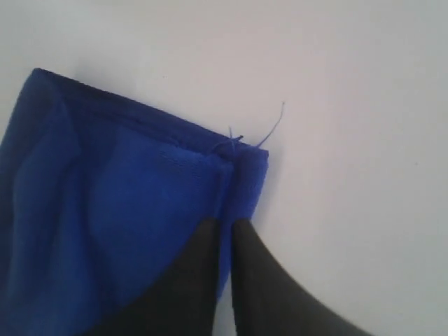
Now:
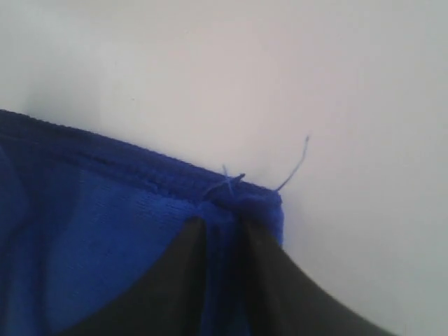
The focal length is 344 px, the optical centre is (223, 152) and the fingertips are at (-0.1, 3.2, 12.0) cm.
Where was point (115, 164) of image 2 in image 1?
[147, 123]
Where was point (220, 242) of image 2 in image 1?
[221, 183]
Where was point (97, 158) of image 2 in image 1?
[132, 118]
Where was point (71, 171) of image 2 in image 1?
[112, 127]
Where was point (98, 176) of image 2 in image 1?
[133, 129]
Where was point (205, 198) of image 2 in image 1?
[213, 151]
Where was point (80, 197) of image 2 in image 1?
[118, 144]
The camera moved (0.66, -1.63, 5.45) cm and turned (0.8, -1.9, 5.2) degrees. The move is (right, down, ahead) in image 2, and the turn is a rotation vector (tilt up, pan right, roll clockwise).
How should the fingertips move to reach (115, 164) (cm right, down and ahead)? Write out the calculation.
Same point in image 1: (147, 123)
Lens distortion: small
With the camera's turn undone = (147, 123) rotated by (-0.8, 1.9, -5.2) degrees = (157, 134)
Shift in x = 157 - 115 = 42 px
Pixels from centre = 157 - 223 = -66 px
Depth = (focal length × move right - pixels from centre × move ahead) / shift = (344 × 0.66 - (-66) × 5.45) / 42 = (227.04 - (-359.7)) / 42 = 586.74 / 42 = 14.0 cm
Right of the camera = (x - centre x) × depth / focal length = (115 - 223) × 14.0 / 344 = -4.4 cm
Down from the camera = (y - centre y) × depth / focal length = (164 - 152) × 14.0 / 344 = 0.5 cm
Offset = (right, down, depth) - fingertips = (-4.4, 0.5, 14.0) - (-0.1, 3.2, 12.0) = (-4.3, -2.7, 2.0) cm
Would closing now pinch that exact spot? no
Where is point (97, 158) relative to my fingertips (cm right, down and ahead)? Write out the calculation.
Same point in image 1: (132, 118)
Lens distortion: small
With the camera's turn undone = (132, 118) rotated by (-0.8, 1.9, -5.2) degrees = (142, 131)
Shift in x = 142 - 97 = 45 px
Pixels from centre = 142 - 223 = -81 px
Depth = (focal length × move right - pixels from centre × move ahead) / shift = (344 × 0.66 - (-81) × 5.45) / 45 = (227.04 - (-441.45)) / 45 = 668.49 / 45 = 14.9 cm
Right of the camera = (x - centre x) × depth / focal length = (97 - 223) × 14.9 / 344 = -5.5 cm
Down from the camera = (y - centre y) × depth / focal length = (158 - 152) × 14.9 / 344 = 0.3 cm
Offset = (right, down, depth) - fingertips = (-5.5, 0.3, 14.9) - (-0.1, 3.2, 12.0) = (-5.4, -2.9, 2.9) cm
Would closing now pinch that exact spot? no
